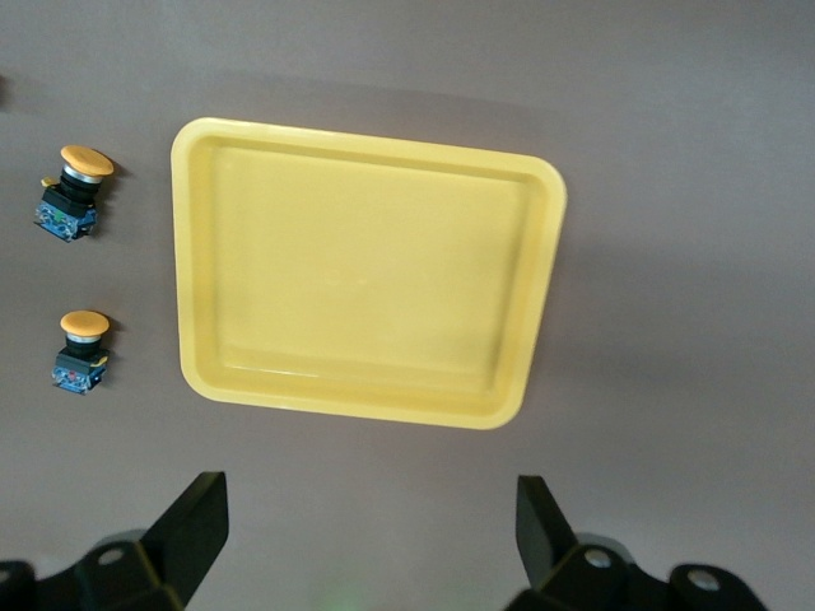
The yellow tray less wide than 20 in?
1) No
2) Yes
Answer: 2
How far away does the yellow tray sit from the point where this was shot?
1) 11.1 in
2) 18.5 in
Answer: 2
